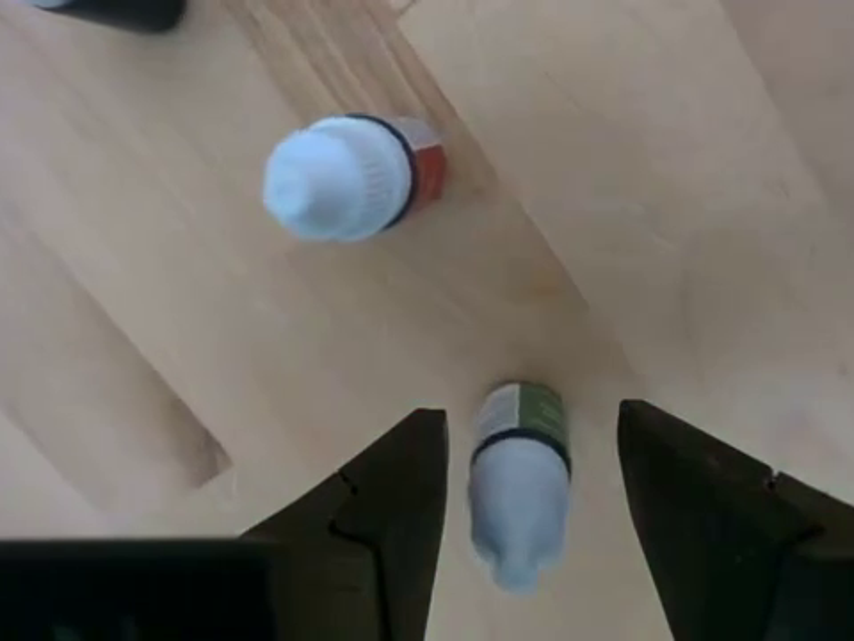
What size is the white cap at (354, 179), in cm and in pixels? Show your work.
Actual size ≈ 2.2 cm
Endpoints: (265, 179), (411, 179)
Apparent size = 411 - 265 = 146 px
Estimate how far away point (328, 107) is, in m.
0.112
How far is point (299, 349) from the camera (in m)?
0.130
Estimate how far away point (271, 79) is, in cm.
11.2
